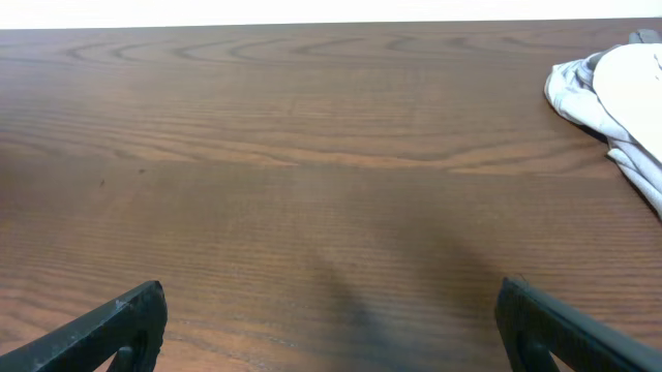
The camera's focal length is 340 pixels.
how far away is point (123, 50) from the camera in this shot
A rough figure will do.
0.55 m
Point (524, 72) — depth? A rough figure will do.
0.41 m
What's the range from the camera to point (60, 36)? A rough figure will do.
0.61 m
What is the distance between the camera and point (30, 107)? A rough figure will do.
0.44 m
